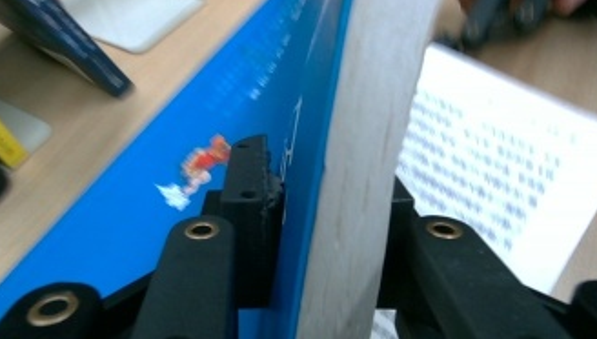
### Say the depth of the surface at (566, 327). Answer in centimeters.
6.5 cm

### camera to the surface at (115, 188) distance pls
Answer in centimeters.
22.2 cm

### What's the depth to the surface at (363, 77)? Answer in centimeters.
6.9 cm

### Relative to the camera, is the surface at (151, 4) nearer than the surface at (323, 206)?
no

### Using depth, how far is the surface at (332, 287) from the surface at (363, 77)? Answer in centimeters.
3.8 cm

